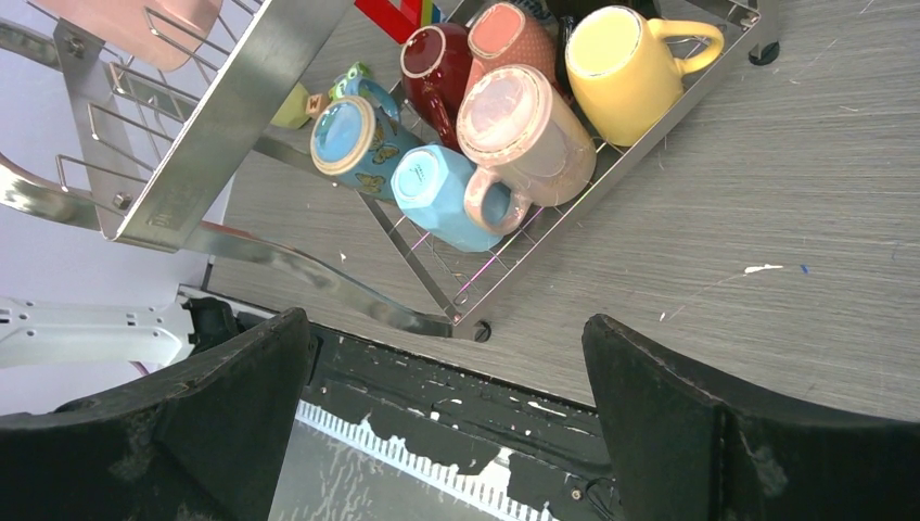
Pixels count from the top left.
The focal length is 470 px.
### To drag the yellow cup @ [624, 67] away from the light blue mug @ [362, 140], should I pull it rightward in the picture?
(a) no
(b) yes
(b) yes

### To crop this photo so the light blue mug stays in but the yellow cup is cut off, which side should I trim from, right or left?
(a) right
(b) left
(a) right

